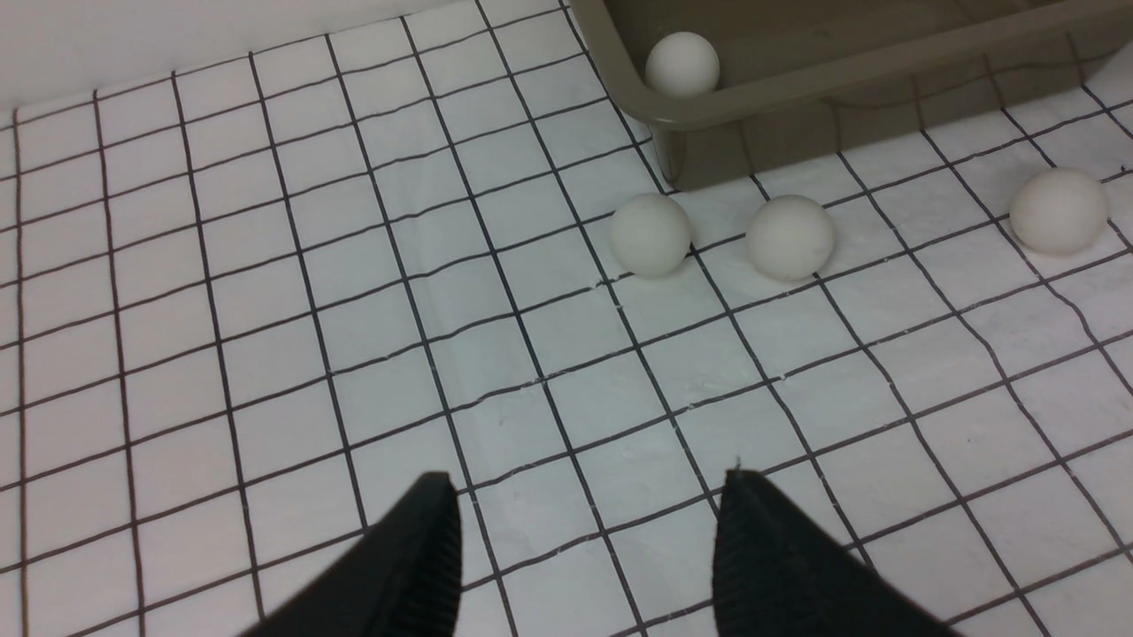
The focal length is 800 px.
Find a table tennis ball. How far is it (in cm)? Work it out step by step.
Pixel: (1059, 204)
Opposite edges: (1040, 173), (1078, 250)
Apparent size = √((1078 - 1040)² + (250 - 173)²) = 86 px
True size ≈ 4.2 cm
Depth = focal length × true size / apparent size = 800 × 4.2 / 86 = 39.1 cm
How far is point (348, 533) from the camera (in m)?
0.346
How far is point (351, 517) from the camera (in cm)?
34.9
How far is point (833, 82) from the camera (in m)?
0.341
